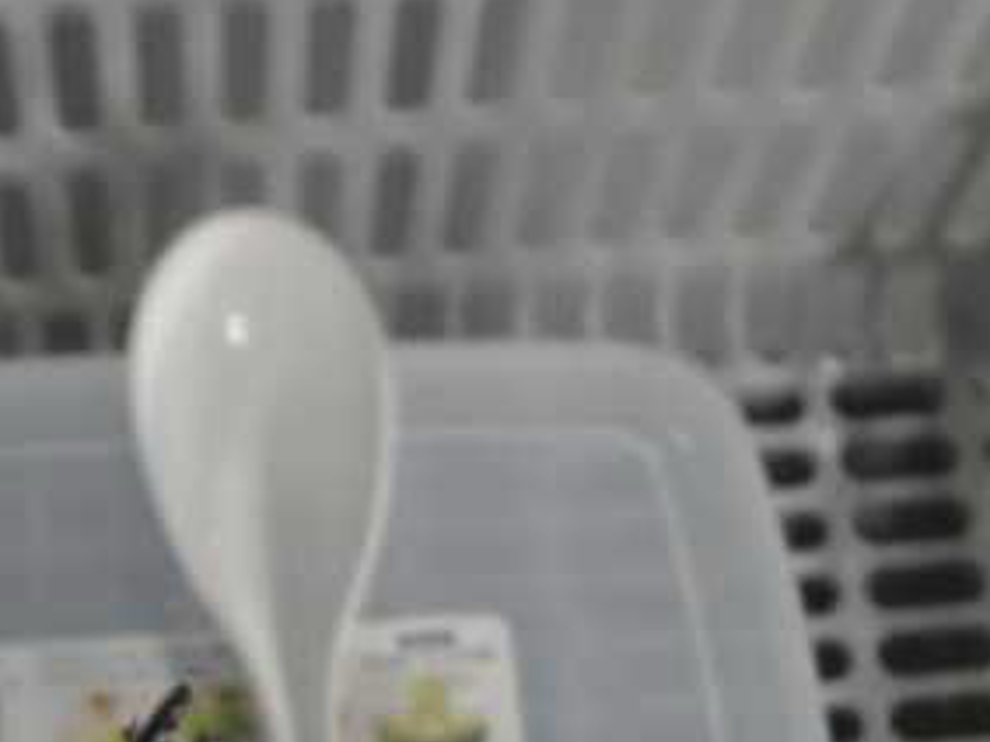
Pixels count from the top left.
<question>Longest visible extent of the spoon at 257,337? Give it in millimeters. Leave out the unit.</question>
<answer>83</answer>
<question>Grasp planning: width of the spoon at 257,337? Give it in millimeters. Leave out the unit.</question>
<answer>37</answer>
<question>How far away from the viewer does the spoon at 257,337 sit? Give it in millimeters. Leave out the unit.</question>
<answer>357</answer>
